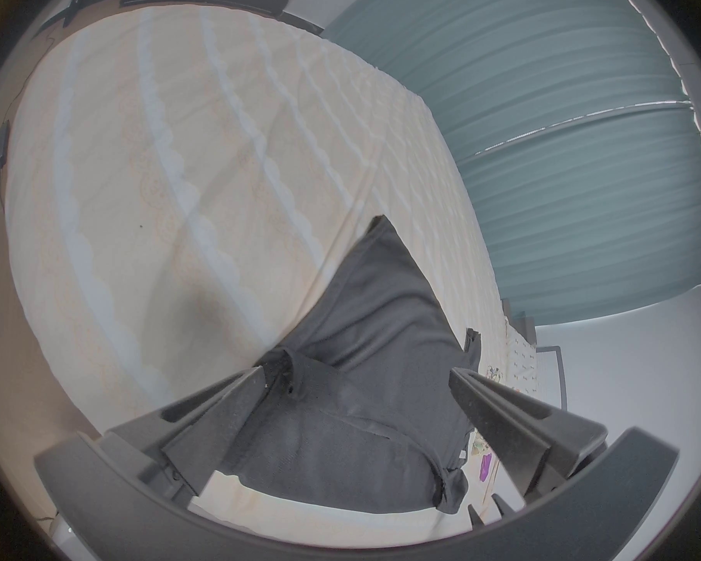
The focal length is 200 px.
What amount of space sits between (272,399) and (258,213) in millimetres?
137

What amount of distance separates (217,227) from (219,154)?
6.3 cm

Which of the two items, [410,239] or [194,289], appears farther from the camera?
[410,239]

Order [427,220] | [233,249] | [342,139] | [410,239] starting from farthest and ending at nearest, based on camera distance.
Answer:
[427,220] → [410,239] → [342,139] → [233,249]

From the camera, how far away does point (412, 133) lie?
48.8 cm

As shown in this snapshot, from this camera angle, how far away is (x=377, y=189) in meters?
0.27

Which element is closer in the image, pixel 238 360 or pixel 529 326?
pixel 238 360

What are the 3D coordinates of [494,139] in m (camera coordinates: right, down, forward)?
(0.977, -0.958, 0.993)

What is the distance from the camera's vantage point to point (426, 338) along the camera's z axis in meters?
0.29

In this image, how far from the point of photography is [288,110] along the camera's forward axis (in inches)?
7.06

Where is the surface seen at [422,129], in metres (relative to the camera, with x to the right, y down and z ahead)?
(0.262, -0.551, 0.597)

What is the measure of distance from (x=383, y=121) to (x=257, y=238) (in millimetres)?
387

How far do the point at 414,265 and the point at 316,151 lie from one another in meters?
0.20

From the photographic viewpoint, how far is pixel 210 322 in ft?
0.36

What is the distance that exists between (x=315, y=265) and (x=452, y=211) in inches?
23.14

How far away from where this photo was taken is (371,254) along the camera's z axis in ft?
0.74

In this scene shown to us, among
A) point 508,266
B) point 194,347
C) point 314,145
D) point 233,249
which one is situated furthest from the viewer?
point 508,266

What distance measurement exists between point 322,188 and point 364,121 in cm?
21.6

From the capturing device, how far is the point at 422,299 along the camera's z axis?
0.958ft

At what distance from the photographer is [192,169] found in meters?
0.11

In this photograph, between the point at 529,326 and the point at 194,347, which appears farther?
the point at 529,326

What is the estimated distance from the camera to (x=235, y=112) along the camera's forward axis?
0.13 m

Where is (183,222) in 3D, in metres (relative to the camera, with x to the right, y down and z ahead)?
(-0.108, -0.037, 0.104)
